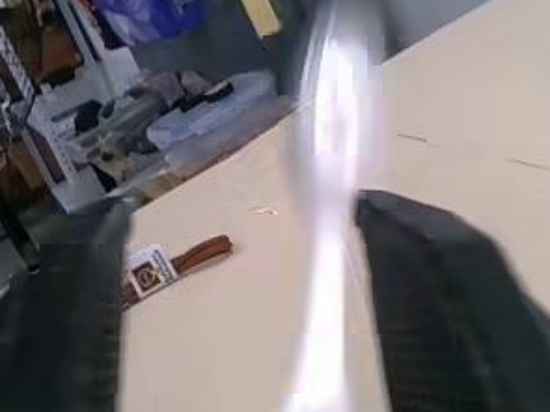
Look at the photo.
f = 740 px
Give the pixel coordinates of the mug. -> not in view
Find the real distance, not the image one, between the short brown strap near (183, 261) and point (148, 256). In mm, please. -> 39 mm
